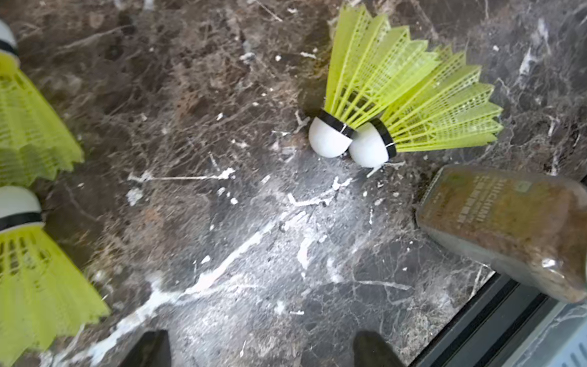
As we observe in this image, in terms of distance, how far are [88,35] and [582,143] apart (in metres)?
0.378

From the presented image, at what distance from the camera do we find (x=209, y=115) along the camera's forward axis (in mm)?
201

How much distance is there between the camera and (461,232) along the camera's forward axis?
0.717 ft

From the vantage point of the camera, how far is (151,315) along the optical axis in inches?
8.08

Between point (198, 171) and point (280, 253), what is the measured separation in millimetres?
75

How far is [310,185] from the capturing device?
0.749ft

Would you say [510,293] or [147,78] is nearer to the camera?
[147,78]

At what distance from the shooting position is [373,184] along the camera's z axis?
244mm

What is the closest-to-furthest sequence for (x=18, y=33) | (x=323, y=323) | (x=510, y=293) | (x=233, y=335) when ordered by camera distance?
1. (x=18, y=33)
2. (x=233, y=335)
3. (x=323, y=323)
4. (x=510, y=293)

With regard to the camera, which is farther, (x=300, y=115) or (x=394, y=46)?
(x=300, y=115)

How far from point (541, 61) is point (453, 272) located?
0.554ft

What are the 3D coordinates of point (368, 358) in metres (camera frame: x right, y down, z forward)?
(0.018, 0.040, 0.089)

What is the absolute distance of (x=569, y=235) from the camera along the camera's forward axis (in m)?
0.175

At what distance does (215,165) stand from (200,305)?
0.274 ft

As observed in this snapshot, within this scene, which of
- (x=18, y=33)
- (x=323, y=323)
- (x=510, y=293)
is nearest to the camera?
(x=18, y=33)

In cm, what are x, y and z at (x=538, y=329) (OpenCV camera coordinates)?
(19.6, 10.9, 30.4)

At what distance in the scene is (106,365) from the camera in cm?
20.1

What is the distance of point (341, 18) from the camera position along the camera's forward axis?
19.3 cm

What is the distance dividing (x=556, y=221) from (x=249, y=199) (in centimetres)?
16.0

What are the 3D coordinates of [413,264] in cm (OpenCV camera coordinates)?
(8.6, 5.4, 26.3)

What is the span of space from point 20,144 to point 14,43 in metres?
0.056

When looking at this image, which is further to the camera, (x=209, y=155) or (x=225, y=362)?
(x=225, y=362)

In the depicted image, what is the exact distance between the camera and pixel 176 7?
7.33 inches
